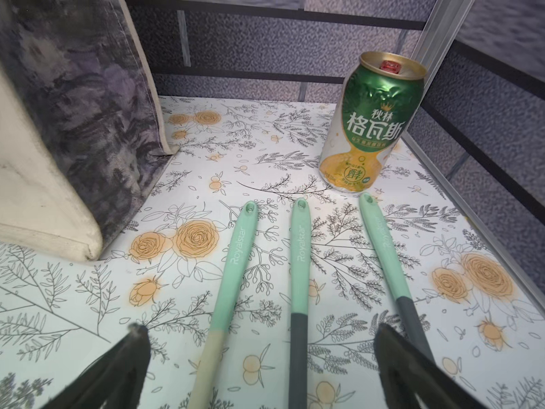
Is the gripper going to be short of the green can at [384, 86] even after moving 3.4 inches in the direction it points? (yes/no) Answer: yes
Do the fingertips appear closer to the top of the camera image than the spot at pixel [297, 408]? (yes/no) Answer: yes
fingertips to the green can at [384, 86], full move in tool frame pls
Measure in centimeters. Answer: 9.6 centimeters right, 8.6 centimeters up, 13.7 centimeters forward
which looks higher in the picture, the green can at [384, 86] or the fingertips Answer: the green can at [384, 86]
